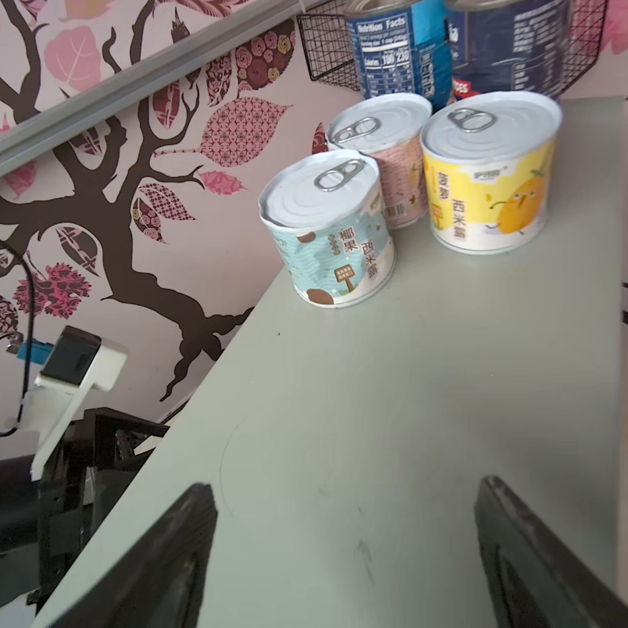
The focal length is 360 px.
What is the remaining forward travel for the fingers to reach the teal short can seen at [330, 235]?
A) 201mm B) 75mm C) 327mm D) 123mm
D) 123mm
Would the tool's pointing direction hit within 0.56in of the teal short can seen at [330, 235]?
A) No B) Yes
A) No
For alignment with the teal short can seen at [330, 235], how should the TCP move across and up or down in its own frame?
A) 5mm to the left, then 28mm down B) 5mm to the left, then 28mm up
B) 5mm to the left, then 28mm up
